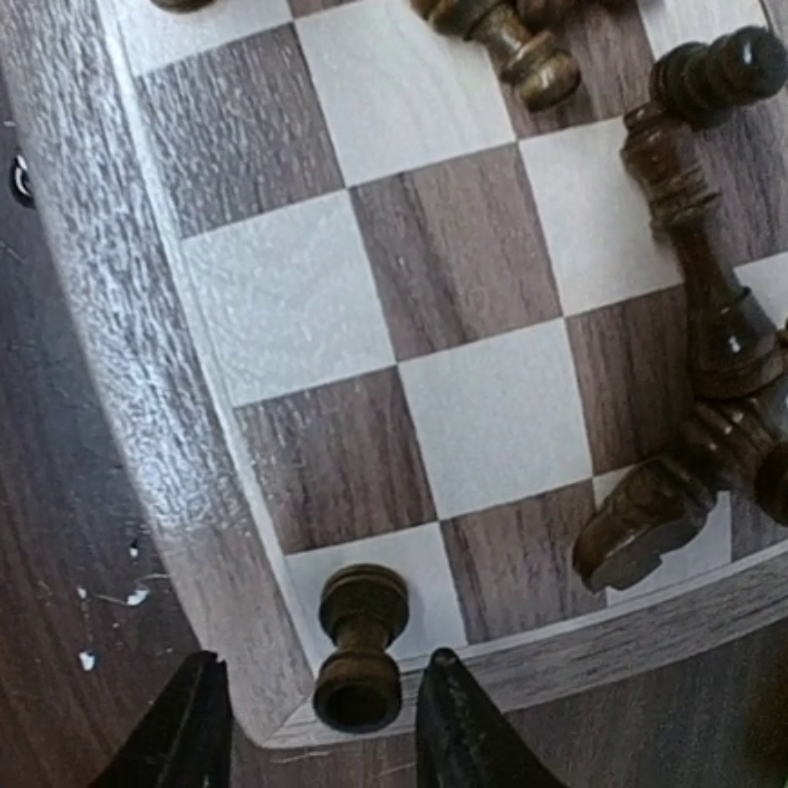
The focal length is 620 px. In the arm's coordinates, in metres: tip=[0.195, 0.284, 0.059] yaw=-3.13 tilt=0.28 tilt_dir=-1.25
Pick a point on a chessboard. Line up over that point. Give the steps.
Chessboard: pixel (417, 279)
Going straight down, the gripper lands at: (321, 677)
Error right in the picture ≈ 0.016 m
Error up in the picture ≈ 0.064 m
Picture right, in the arm's axes = (cos(yaw), sin(yaw)) = (cos(-3.13), sin(-3.13)) = (-1.000, -0.012)
Picture up, in the arm's axes = (-sin(yaw), cos(yaw)) = (0.012, -1.000)
Move = error right · picture right + error up · picture up = 0.016 · (-1.000, -0.012) + 0.064 · (0.012, -1.000) = (-0.015, -0.064) m
Goal = tip + move = (0.195, 0.284) + (-0.015, -0.064) = (0.180, 0.220) m
Distance to move = √((-0.015)² + (-0.064)²) = 0.066 m
Lined up before the move (within 0.02 m)? 0.066 ≥ 0.02, so no
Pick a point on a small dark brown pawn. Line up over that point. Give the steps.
Small dark brown pawn: pixel (703, 82)
Going straight down, the gripper lands at: (321, 677)
Error right in the picture ≈ 0.059 m
Error up in the picture ≈ 0.095 m
Picture right, in the arm's axes = (cos(yaw), sin(yaw)) = (cos(-3.13), sin(-3.13)) = (-1.000, -0.012)
Picture up, in the arm's axes = (-sin(yaw), cos(yaw)) = (0.012, -1.000)
Move = error right · picture right + error up · picture up = 0.059 · (-1.000, -0.012) + 0.095 · (0.012, -1.000) = (-0.058, -0.096) m
Goal = tip + move = (0.195, 0.284) + (-0.058, -0.096) = (0.137, 0.188) m
Distance to move = √((-0.058)² + (-0.096)²) = 0.112 m
Lined up before the move (within 0.02 m)? 0.112 ≥ 0.02, so no
